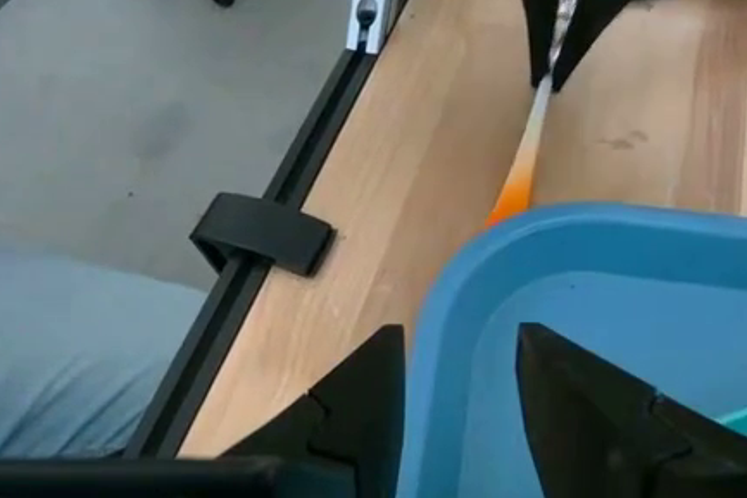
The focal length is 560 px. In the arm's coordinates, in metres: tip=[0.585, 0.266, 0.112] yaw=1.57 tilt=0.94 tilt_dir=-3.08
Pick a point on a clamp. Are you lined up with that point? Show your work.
Clamp: at (264, 233)
Going straight down, the gripper lands at: (459, 454)
Error right in the picture ≈ -0.074 m
Error up in the picture ≈ 0.085 m
Picture right, in the arm's axes = (cos(yaw), sin(yaw)) = (cos(1.57), sin(1.57)) = (0.001, 1.000)
Picture up, in the arm's axes = (-sin(yaw), cos(yaw)) = (-1.000, 0.001)
Move = error right × picture right + error up × picture up = -0.074 × (0.001, 1.000) + 0.085 × (-1.000, 0.001) = (-0.085, -0.074) m
New position = tip + move = (0.585, 0.266) + (-0.085, -0.074) = (0.500, 0.192) m
Distance to move = √((-0.085)² + (-0.074)²) = 0.113 m
Lined up (within 0.02 m)? 0.113 ≥ 0.02, so no
